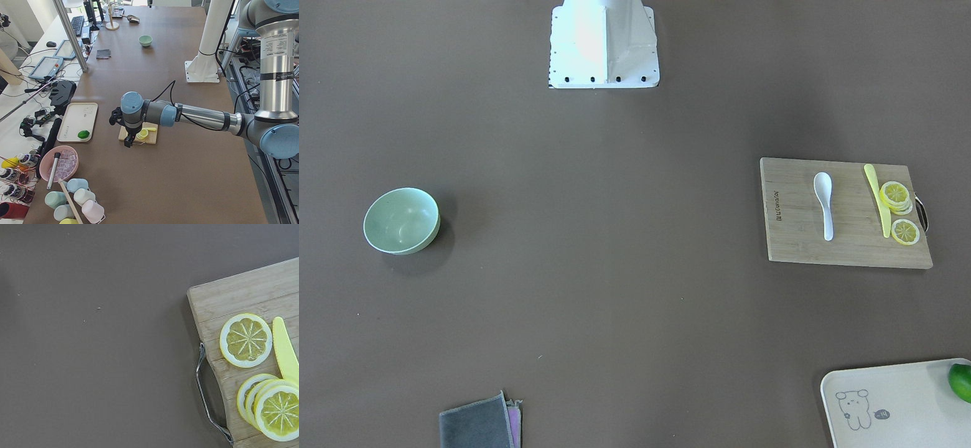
i need the depth for the spot at (254, 254)
A) 2 inches B) 7 inches C) 3 inches D) 16 inches
Answer: D
From where this photo was taken, how far away is the lemon slices at (246, 339)?
A) 15 inches B) 9 inches
Answer: A
Find the distance between the spot at (57, 316) and the camera.
A) 15 inches B) 7 inches
Answer: A
Tell me the distance between the lemon slices at (246, 339) and the spot at (254, 254).
A) 7 inches B) 11 inches C) 4 inches
Answer: C
How far away from the viewer does the spot at (202, 367) sit?
A) 15 inches B) 22 inches
Answer: A
In this photo, does the spot at (224, 311) lie less than 11 inches from the point the shot was taken from?
A) No B) Yes
Answer: A
